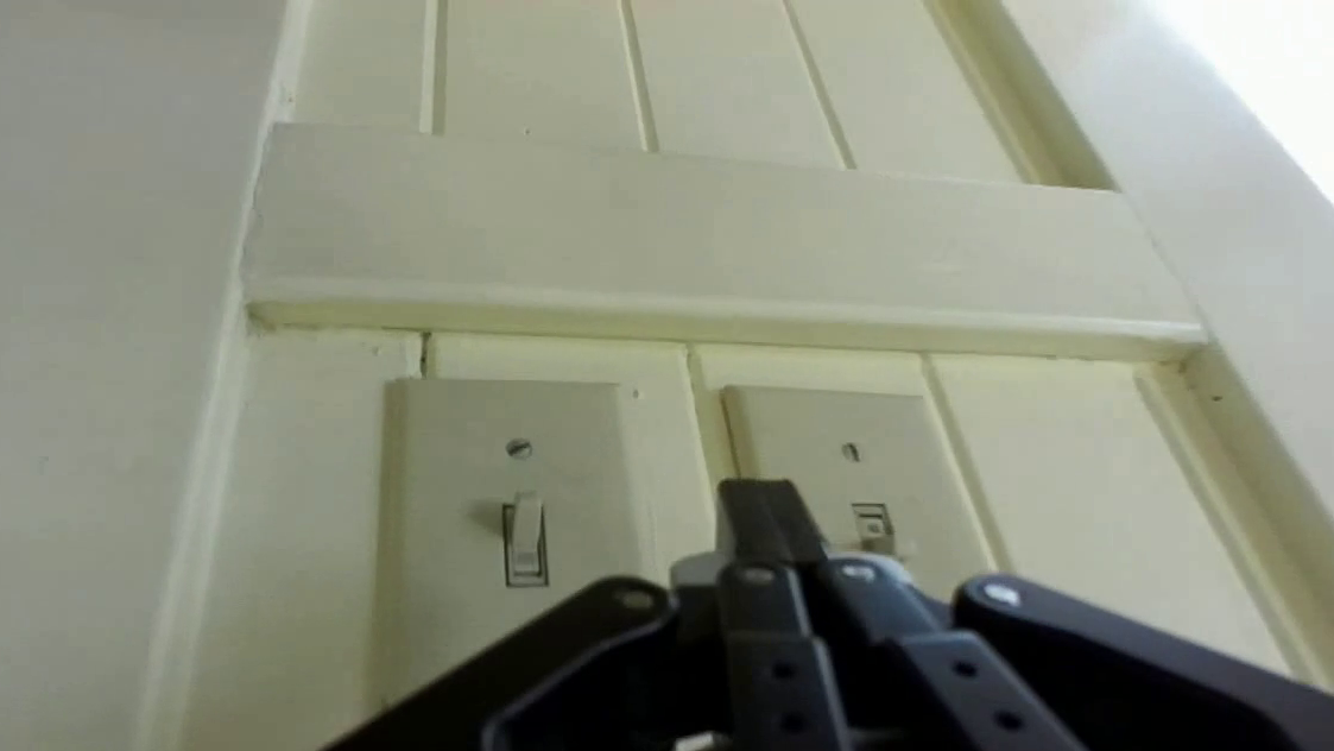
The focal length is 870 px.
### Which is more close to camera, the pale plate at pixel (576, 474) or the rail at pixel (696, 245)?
The pale plate

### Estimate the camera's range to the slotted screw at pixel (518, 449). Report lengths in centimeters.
23.6 centimeters

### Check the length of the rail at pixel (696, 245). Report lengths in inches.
12.1 inches

